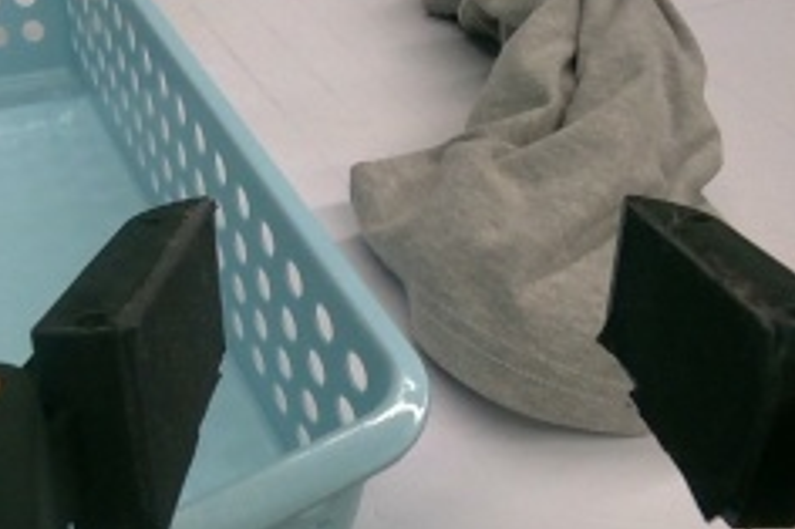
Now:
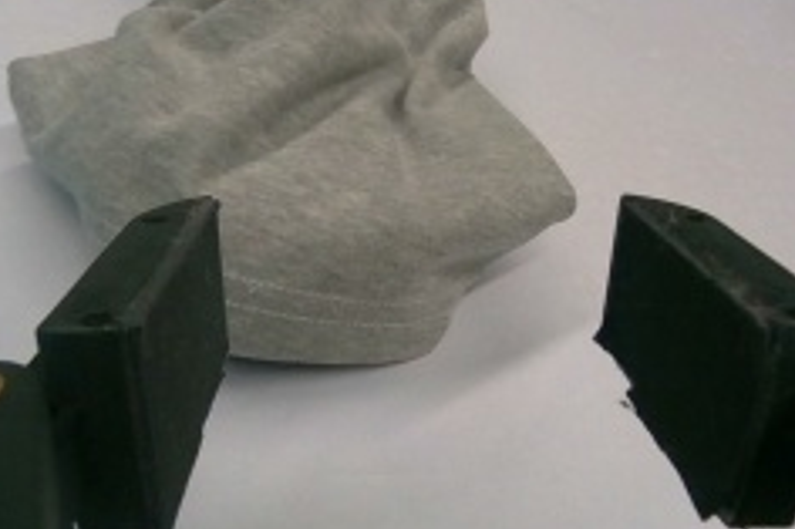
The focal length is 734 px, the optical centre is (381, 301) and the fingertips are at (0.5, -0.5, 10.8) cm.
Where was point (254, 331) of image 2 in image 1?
[548, 401]
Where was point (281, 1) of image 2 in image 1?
[584, 148]
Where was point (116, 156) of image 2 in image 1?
[456, 257]
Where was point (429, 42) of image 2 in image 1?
[677, 171]
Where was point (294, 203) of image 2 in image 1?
[591, 308]
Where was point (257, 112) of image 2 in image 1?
[567, 236]
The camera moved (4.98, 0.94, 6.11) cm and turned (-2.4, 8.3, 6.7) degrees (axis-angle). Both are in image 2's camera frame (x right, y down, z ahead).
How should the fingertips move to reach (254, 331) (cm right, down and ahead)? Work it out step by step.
In image 1: (548, 401)
Lens distortion: small
With the camera's turn undone = (548, 401) rotated by (2.4, -8.3, -6.7) degrees = (447, 354)
Disparity in x = 447 − 254 = 193 px
Pixels from centre = 447 − 381 = 66 px
Depth = (focal length × move right − pixels from centre × move ahead) / disparity = (734 × 4.98 − 66 × 6.11) / 193 = (3655.32 − 403.26) / 193 = 3252.06 / 193 = 16.9 cm
Right of the camera = (x − centre x) × depth / focal length = (254 − 381) × 16.9 / 734 = -2.9 cm
Down from the camera = (y − centre y) × depth / focal length = (331 − 301) × 16.9 / 734 = 0.7 cm
Offset = (right, down, depth) − fingertips = (-2.9, 0.7, 16.9) − (0.5, -0.5, 10.8) = (-3.4, 1.2, 6.1) cm
Between the fingers? no
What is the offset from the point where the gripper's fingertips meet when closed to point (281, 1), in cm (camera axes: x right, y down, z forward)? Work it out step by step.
In image 1: (584, 148)
Lens distortion: small
With the camera's turn undone = (584, 148) rotated by (2.4, -8.3, -6.7) degrees = (454, 104)
Disparity in x = 454 − 281 = 173 px
Pixels from centre = 454 − 381 = 73 px
Depth = (focal length × move right − pixels from centre × move ahead) / disparity = (734 × 4.98 − 73 × 6.11) / 173 = (3655.32 − 446.03) / 173 = 3209.29 / 173 = 18.6 cm
Right of the camera = (x − centre x) × depth / focal length = (281 − 381) × 18.6 / 734 = -2.5 cm
Down from the camera = (y − centre y) × depth / focal length = (1 − 301) × 18.6 / 734 = -7.6 cm
Offset = (right, down, depth) − fingertips = (-2.5, -7.6, 18.6) − (0.5, -0.5, 10.8) = (-3.0, -7.1, 7.8) cm
Between the fingers? no
